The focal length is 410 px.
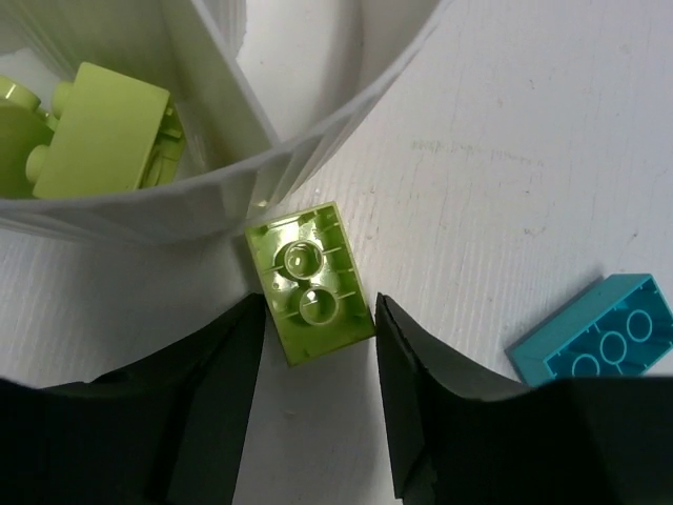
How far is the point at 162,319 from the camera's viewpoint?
0.143m

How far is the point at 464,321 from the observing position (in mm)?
171

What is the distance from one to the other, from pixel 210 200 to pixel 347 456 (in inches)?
4.87

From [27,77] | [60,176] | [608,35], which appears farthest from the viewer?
[608,35]

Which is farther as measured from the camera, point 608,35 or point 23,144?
point 608,35

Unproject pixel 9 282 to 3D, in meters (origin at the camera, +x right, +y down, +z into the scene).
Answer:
(-0.107, 0.008, 0.133)

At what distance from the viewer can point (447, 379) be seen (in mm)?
76

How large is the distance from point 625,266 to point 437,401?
18.0 cm

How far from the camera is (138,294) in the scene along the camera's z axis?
0.142 m

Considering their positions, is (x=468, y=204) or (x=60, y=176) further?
(x=468, y=204)

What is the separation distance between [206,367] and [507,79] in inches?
6.94

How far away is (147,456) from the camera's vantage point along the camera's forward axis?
0.060 meters

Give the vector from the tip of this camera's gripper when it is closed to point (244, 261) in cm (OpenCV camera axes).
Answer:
(-2.8, -1.6, 0.2)

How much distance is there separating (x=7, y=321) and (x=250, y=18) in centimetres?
13.5

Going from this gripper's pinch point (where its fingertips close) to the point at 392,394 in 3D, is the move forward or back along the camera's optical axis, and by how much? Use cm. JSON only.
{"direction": "back", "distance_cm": 4.3}

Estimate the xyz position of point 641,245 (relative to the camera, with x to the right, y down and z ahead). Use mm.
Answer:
(147, -6, 196)

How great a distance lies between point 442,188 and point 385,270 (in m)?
0.043

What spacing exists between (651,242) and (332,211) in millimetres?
165

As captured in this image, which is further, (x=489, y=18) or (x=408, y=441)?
(x=489, y=18)

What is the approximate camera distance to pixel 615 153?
19.6 centimetres

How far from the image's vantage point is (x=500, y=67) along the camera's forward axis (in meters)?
0.183

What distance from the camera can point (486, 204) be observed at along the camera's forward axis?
0.582ft

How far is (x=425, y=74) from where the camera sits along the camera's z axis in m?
0.174

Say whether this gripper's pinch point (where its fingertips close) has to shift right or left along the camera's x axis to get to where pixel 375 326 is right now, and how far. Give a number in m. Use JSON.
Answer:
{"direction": "right", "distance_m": 0.020}

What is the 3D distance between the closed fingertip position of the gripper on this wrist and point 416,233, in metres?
0.051

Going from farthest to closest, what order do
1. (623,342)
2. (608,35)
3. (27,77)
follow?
(608,35) > (623,342) > (27,77)

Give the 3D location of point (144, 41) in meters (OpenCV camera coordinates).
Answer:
(-0.042, -0.048, 0.090)
